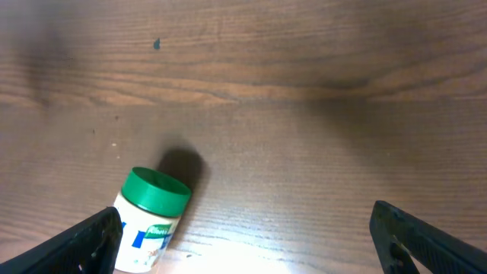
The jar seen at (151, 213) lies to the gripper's left.
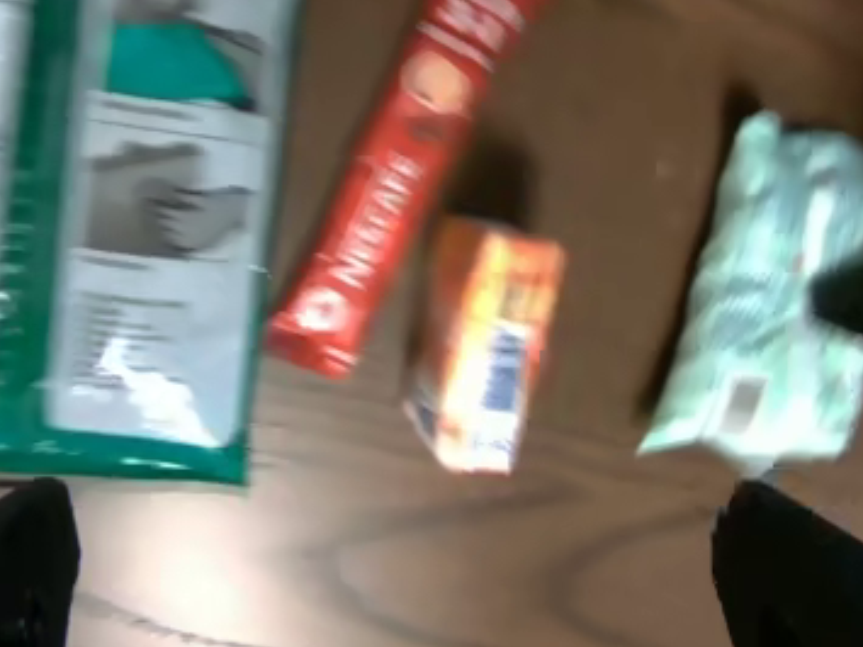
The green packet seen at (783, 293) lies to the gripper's right.
